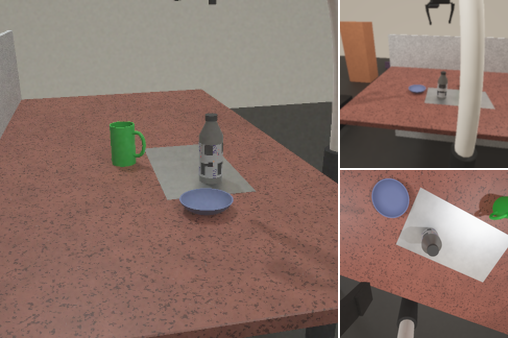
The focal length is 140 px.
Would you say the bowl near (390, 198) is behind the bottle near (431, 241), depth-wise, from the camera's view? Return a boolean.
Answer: True
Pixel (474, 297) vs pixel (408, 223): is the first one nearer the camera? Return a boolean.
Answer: False
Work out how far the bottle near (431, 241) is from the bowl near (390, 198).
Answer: 21.1 cm
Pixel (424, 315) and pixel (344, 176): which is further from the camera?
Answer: Pixel (424, 315)
